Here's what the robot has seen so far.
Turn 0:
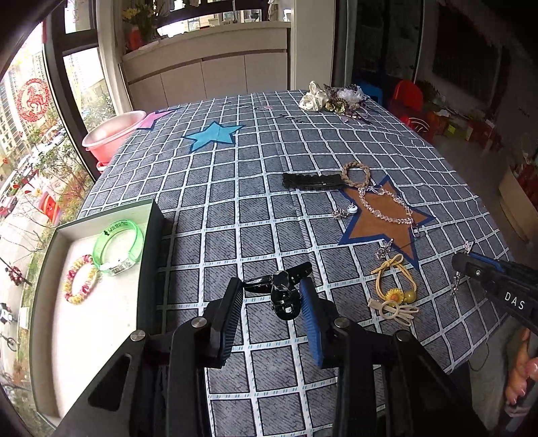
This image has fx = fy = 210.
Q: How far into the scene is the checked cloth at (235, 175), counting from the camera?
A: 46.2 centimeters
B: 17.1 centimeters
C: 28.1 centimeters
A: C
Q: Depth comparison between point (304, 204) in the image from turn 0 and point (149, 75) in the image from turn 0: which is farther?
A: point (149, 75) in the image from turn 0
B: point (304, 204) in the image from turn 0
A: A
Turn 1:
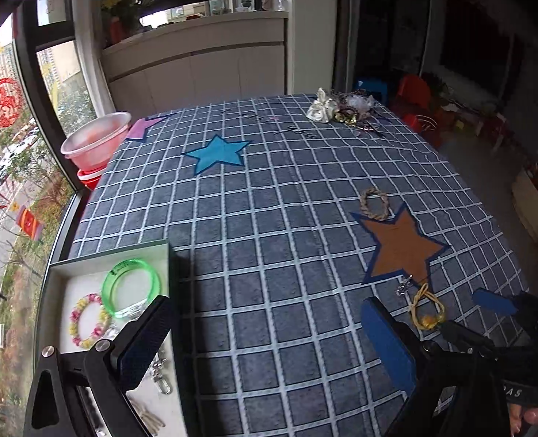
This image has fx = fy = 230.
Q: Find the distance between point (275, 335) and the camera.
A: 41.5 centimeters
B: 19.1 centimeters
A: B
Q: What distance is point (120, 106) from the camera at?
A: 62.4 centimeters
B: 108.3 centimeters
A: B
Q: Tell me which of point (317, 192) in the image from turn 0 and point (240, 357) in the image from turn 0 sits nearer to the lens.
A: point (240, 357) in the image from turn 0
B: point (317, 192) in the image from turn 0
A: A
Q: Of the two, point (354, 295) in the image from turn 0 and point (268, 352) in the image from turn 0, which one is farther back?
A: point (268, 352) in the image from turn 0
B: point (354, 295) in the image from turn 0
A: B
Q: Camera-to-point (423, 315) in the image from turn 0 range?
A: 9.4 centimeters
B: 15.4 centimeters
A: B
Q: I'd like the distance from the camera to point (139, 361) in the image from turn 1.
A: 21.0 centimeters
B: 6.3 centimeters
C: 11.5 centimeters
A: B
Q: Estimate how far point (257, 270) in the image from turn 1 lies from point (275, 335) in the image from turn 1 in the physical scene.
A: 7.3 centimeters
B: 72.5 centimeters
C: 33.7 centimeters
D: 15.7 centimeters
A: A
